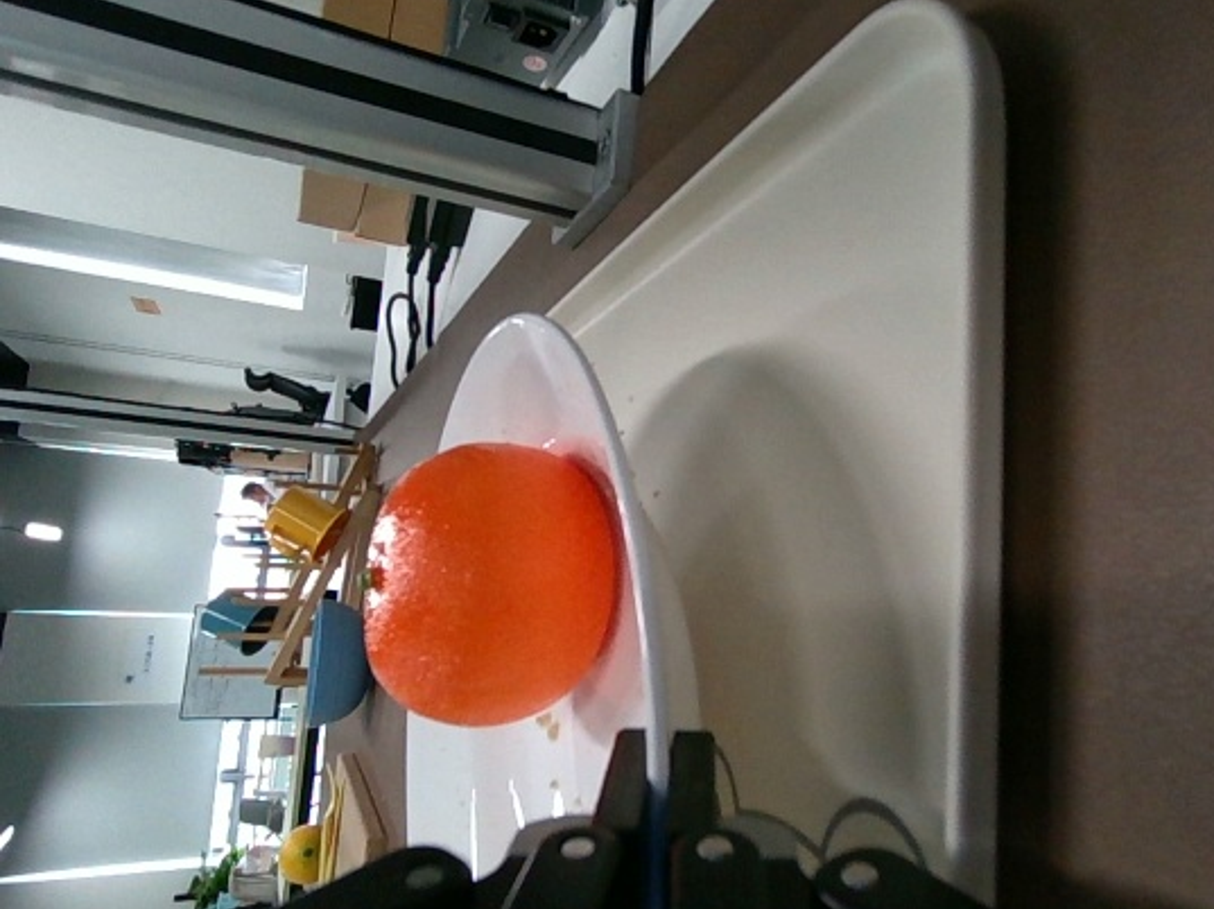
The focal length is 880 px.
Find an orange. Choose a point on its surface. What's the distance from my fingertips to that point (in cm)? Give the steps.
Where the fingertips would meet: pixel (671, 786), depth ≈ 16.4 cm
Orange: pixel (489, 604), depth ≈ 19.5 cm
Forward = object depth − fingertip depth = 19.5 − 16.4 = 3.1 cm
Right of the fingertips ≈ -4.3 cm
Down from the fingertips ≈ -2.9 cm
Total distance = √(forward² + right² + down²) = √(3.1² + (-4.3)² + (-2.9)²) = 6.0 cm
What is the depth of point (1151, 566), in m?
0.119
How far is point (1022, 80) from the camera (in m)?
0.153
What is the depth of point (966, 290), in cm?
15.0
